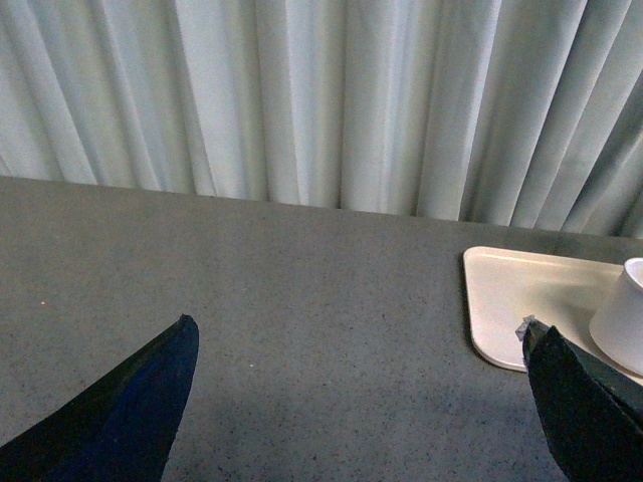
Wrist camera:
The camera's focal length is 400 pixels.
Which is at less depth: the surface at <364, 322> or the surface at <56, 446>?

The surface at <56, 446>.

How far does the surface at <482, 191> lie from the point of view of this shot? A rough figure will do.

677 mm.

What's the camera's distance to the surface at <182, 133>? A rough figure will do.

688 mm.

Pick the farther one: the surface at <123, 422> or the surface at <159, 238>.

The surface at <159, 238>.

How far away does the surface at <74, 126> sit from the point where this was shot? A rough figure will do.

699 mm.

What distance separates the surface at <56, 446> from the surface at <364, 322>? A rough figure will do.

409 mm.

